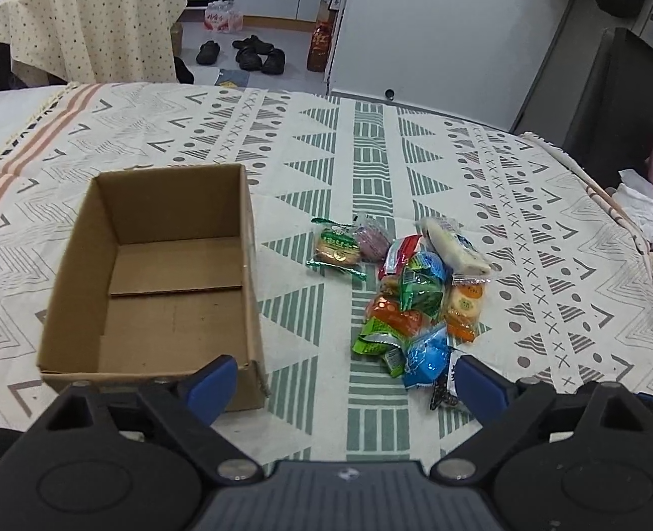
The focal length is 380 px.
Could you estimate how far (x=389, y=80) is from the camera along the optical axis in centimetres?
150.5

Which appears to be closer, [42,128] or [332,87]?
[42,128]

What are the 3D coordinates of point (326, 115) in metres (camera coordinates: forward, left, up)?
(0.610, 0.002, 0.258)

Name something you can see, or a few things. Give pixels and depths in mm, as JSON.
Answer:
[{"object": "empty open cardboard box", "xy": [160, 286], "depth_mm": 328}, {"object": "blue packet", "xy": [426, 357], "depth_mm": 291}, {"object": "patterned cloth", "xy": [401, 150], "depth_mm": 565}, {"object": "dark chair", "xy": [617, 100], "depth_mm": 547}]

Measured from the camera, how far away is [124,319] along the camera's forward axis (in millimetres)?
304

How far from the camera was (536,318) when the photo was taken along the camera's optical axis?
14.97 inches

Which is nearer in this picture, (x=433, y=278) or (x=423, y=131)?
(x=433, y=278)

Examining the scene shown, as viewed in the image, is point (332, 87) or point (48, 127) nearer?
point (48, 127)

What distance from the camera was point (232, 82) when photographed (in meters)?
1.587

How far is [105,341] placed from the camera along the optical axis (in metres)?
0.287

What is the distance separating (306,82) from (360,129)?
4.268ft

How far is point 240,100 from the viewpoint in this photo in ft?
2.014

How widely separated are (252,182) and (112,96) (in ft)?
1.354

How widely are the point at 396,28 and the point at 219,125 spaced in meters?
1.164

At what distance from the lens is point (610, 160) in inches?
23.73

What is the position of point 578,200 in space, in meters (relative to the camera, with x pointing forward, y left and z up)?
(0.528, -0.430, 0.114)

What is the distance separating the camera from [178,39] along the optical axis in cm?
165.4

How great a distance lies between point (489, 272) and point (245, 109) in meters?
0.479
